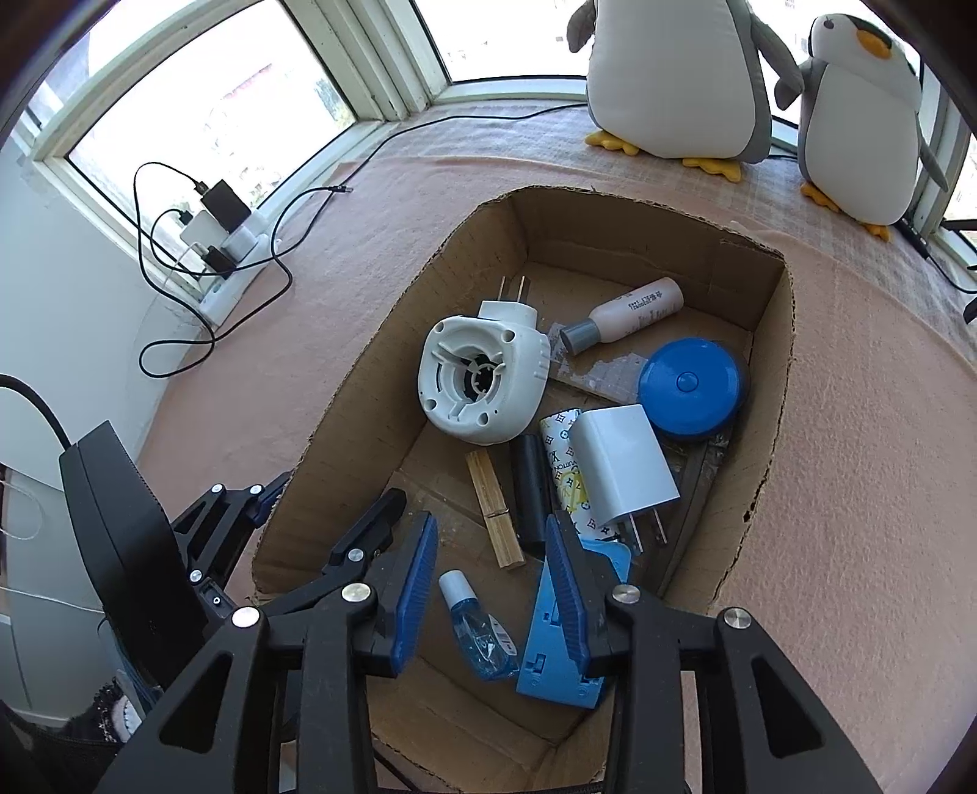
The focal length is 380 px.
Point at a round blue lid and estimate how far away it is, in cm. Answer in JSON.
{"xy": [690, 382], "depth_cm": 15.2}
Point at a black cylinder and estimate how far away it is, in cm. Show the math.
Position in the image: (530, 489)
Edge pixels: (526, 432), (539, 558)
Apparent size = √((539 − 526)² + (558 − 432)²) = 127 px
Real size ≈ 6.0 cm
Distance from the camera = focal length × real size ÷ apparent size = 380 × 6.0 ÷ 127 = 18.0 cm
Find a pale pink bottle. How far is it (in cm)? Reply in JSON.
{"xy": [629, 312], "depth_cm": 17.6}
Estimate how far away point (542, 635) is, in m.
0.142
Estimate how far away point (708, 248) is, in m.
0.150
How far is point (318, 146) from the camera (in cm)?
41.3
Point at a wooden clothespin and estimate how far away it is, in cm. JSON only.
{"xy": [495, 513], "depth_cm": 16.8}
